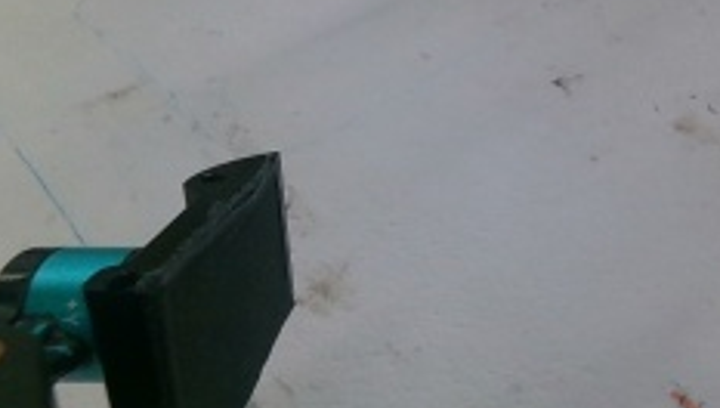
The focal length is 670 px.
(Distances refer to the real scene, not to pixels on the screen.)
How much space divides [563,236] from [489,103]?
71 mm

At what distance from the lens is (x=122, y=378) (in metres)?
0.07

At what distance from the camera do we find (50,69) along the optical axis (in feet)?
1.00

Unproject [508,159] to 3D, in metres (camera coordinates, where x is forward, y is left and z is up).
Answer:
(0.234, -0.053, 0.016)

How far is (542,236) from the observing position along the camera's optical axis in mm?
208

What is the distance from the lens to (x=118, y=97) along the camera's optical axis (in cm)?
28.6

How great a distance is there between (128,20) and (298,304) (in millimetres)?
189

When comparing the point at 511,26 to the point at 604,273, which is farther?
the point at 511,26

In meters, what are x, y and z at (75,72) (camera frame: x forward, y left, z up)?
(0.303, 0.116, 0.055)

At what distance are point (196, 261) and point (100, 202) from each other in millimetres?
179

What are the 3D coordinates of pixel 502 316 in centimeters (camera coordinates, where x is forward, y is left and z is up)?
(19.1, -4.1, -3.3)

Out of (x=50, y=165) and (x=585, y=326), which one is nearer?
(x=585, y=326)

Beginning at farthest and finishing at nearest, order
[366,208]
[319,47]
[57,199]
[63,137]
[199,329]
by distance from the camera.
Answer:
[319,47], [63,137], [57,199], [366,208], [199,329]

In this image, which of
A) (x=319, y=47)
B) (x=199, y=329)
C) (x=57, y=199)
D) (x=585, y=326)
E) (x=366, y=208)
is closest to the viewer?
(x=199, y=329)

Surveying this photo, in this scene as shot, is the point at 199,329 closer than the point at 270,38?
Yes

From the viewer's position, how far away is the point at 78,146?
0.27 metres

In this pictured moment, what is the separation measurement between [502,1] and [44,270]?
0.863 feet

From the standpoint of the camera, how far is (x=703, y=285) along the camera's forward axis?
0.19 meters

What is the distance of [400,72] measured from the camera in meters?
0.28

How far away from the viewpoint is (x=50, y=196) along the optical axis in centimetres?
25.0

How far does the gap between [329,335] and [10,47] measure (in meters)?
0.22

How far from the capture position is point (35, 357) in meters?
0.07

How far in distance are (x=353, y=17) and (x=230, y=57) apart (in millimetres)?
58
